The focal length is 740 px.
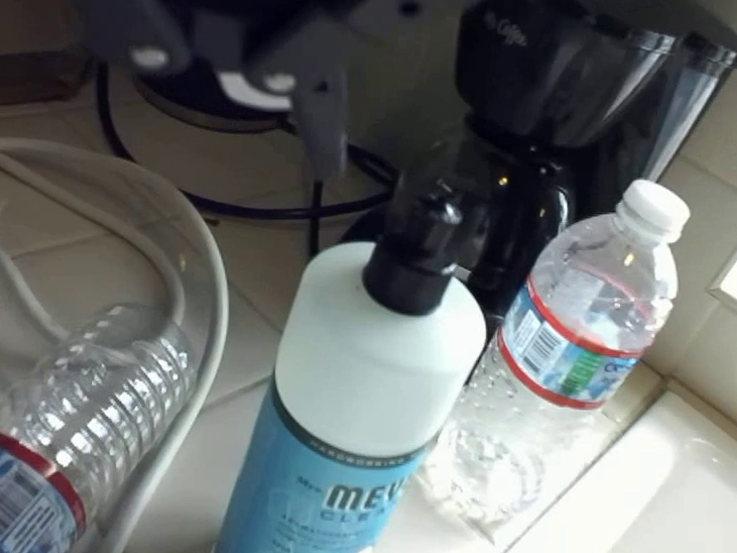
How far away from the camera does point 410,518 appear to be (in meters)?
0.398

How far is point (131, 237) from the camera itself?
48.3 cm

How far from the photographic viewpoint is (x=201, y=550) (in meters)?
0.352

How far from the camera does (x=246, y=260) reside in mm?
509

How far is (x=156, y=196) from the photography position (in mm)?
526

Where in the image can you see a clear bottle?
(35,454)

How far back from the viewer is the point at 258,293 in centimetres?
49.0
